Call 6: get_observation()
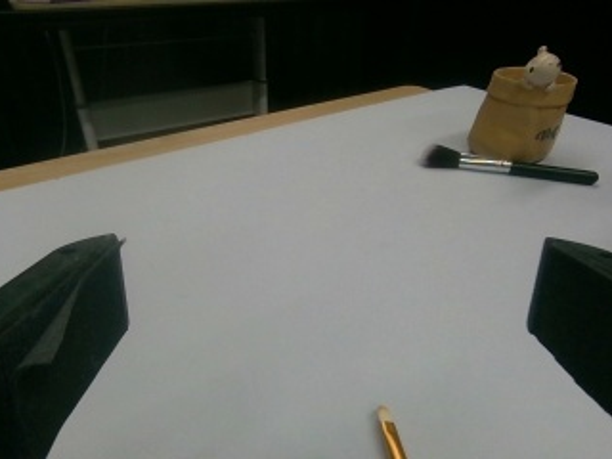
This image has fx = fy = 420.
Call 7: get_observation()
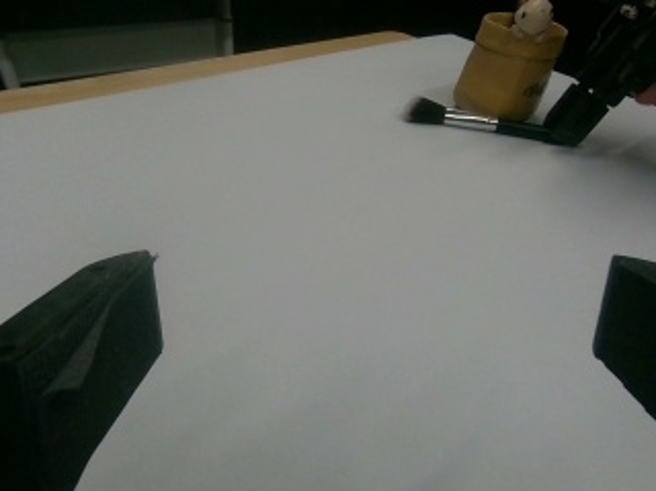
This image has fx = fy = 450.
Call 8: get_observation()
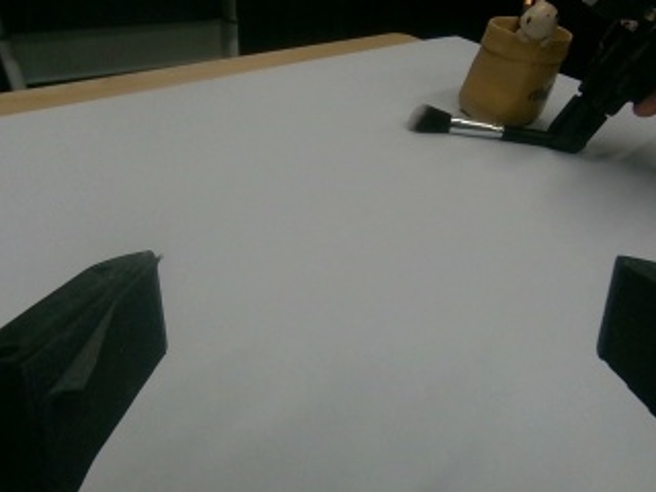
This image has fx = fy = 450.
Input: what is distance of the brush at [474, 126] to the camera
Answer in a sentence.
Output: Judging by eye, the brush at [474, 126] is 38.4cm from the camera.
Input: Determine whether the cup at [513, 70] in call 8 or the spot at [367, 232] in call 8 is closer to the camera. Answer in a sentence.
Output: In the depth comparison of the cup at [513, 70] in call 8 and the spot at [367, 232] in call 8, the closer one is the spot at [367, 232] in call 8.
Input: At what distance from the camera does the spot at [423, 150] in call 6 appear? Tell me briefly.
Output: The spot at [423, 150] in call 6 sits 44.9cm from the camera.
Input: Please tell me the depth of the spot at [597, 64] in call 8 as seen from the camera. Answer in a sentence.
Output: Seen from the camera, the spot at [597, 64] in call 8 lies at a depth of 35.1cm.
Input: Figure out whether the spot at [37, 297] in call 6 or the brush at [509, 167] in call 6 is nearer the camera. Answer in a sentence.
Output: Between the spot at [37, 297] in call 6 and the brush at [509, 167] in call 6, the nearer to the camera turns out to be the spot at [37, 297] in call 6.
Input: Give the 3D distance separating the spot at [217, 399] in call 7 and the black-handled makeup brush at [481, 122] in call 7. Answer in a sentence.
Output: The actual distance between the spot at [217, 399] in call 7 and the black-handled makeup brush at [481, 122] in call 7 is close to 32.3cm.
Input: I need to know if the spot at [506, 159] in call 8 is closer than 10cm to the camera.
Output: No
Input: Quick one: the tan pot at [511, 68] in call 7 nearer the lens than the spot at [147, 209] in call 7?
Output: No
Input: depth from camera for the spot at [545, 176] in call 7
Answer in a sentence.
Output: The z-distance from the camera to the spot at [545, 176] in call 7 is 33.9cm.
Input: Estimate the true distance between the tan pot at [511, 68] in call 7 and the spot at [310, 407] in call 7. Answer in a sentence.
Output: The segment joining the tan pot at [511, 68] in call 7 and the spot at [310, 407] in call 7 has a length of 33.0cm.
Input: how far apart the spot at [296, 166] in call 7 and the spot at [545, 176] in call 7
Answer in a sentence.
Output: Measured in 3D, the distance from the spot at [296, 166] in call 7 to the spot at [545, 176] in call 7 is 19.2cm.
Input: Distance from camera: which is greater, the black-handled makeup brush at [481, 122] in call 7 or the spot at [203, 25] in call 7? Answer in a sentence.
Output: Between the black-handled makeup brush at [481, 122] in call 7 and the spot at [203, 25] in call 7, the more distant from the lens is the spot at [203, 25] in call 7.
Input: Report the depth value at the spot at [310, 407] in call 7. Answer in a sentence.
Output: The spot at [310, 407] in call 7 is at a depth of 17.5cm.
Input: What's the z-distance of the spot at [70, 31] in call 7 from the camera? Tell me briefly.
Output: The depth of the spot at [70, 31] in call 7 is 146.0cm.
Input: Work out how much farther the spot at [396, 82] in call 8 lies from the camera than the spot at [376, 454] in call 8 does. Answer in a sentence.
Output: Subtracting the depth of the spot at [376, 454] in call 8 from that of the spot at [396, 82] in call 8 gives 31.0cm.
